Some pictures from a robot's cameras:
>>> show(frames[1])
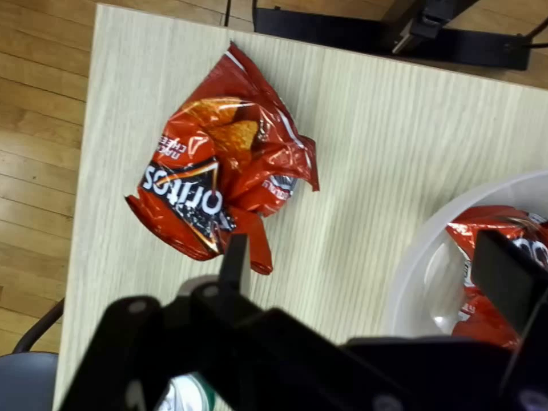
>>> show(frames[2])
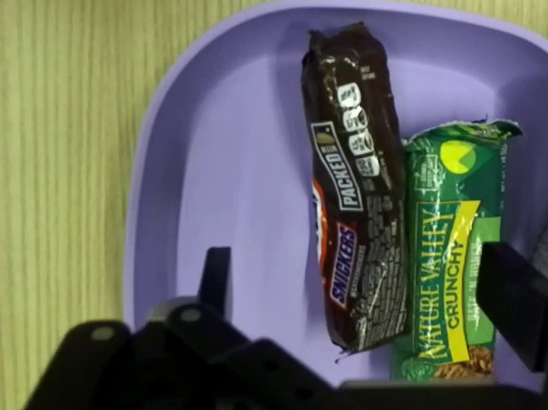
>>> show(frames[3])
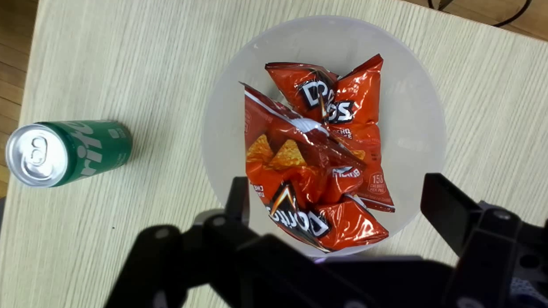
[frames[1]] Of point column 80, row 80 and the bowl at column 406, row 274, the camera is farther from point column 80, row 80.
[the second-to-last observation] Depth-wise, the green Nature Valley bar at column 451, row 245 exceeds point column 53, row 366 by 4.0 in.
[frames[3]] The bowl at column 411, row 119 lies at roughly 13.2 in from the camera.
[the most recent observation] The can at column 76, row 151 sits 10.9 in from the camera.
